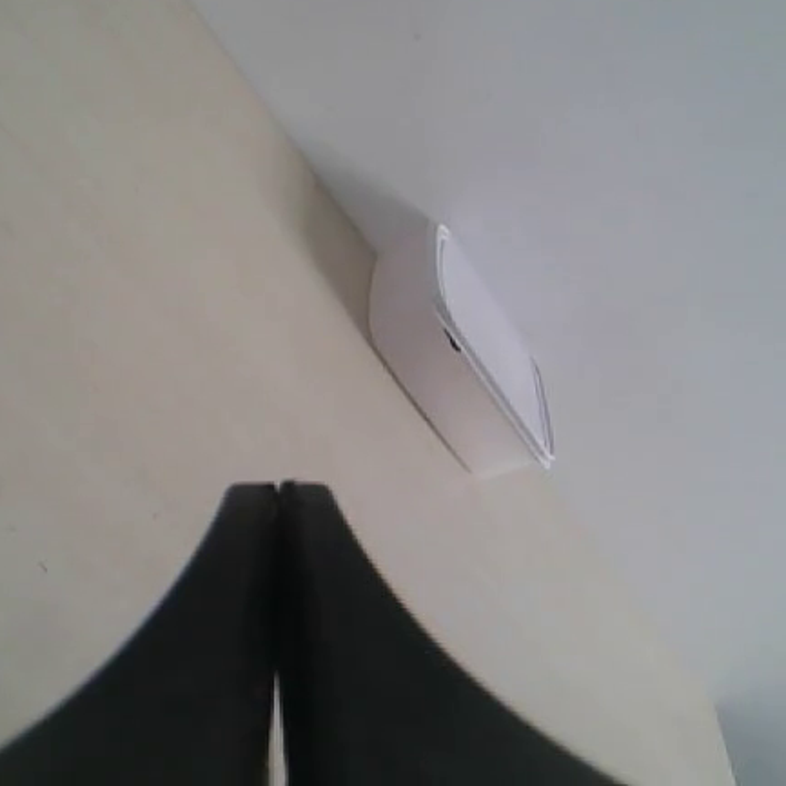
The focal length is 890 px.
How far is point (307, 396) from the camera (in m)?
0.527
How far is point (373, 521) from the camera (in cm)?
52.9
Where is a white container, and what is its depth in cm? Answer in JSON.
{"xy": [451, 351], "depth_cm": 63.2}
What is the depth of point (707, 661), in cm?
100.9
